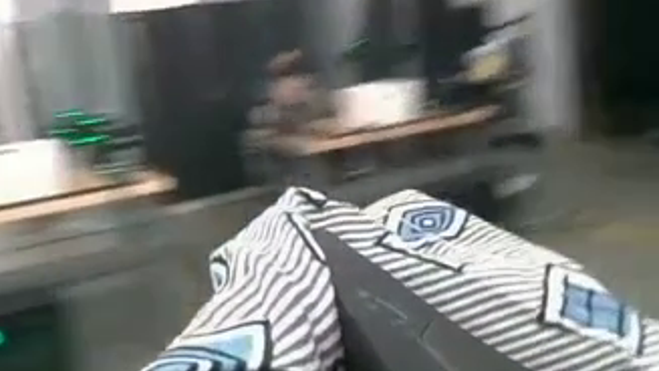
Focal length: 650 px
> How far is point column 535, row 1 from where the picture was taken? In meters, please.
5.191 meters
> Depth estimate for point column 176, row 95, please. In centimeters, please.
391.2 centimeters
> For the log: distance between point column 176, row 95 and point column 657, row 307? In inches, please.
109.4 inches
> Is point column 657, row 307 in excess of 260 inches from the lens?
no
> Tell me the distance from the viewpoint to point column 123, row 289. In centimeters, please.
357.9 centimeters
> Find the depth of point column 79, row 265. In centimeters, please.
304.8 centimeters
